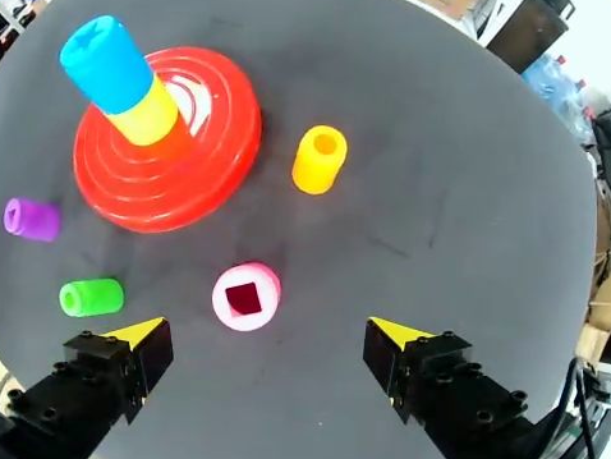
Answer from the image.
The depth of the surface at <462, 77> is 0.233 m.
In this image, the depth of the surface at <311, 65> is roughly 0.217 m.
From the surface at <173, 140> to the surface at <423, 311> it is 0.229 m.
The surface at <472, 102> and the surface at <170, 302> differ in depth, and the closer of them is the surface at <170, 302>.
